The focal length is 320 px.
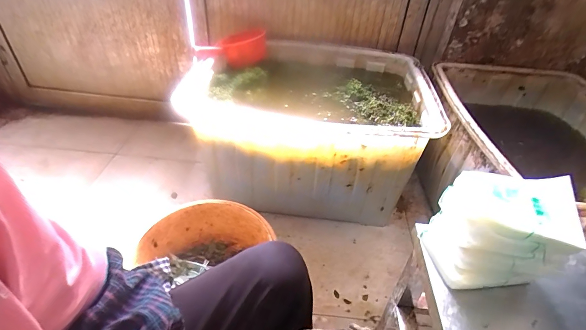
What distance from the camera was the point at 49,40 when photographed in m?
1.53

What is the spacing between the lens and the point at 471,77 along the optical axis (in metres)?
1.28

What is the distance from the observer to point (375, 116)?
3.287ft

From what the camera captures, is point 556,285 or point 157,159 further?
point 157,159

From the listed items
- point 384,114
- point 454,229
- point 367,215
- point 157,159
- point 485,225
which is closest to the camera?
point 485,225

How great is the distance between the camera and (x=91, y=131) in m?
1.59

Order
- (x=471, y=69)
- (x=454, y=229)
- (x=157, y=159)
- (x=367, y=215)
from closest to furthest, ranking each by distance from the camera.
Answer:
1. (x=454, y=229)
2. (x=367, y=215)
3. (x=471, y=69)
4. (x=157, y=159)

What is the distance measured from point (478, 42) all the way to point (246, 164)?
1046 mm

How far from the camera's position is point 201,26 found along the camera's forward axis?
141.3 centimetres

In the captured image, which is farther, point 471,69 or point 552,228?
point 471,69

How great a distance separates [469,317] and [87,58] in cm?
181.5

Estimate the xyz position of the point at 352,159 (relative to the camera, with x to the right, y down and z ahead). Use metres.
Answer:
(0.170, -0.015, 0.918)

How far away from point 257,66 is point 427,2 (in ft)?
2.26

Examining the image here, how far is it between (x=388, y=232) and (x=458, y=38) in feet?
2.63

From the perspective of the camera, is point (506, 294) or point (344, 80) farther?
point (344, 80)

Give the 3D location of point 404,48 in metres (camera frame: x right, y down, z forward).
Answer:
(0.584, -0.609, 1.681)

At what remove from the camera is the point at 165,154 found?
4.882 feet

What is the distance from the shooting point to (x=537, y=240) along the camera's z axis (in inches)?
16.13

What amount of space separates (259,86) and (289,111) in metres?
0.17

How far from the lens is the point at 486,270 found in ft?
1.48

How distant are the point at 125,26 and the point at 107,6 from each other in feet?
0.32

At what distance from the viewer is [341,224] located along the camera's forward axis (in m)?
1.19

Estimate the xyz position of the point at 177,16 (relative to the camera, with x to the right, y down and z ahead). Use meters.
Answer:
(-0.476, -0.615, 1.336)
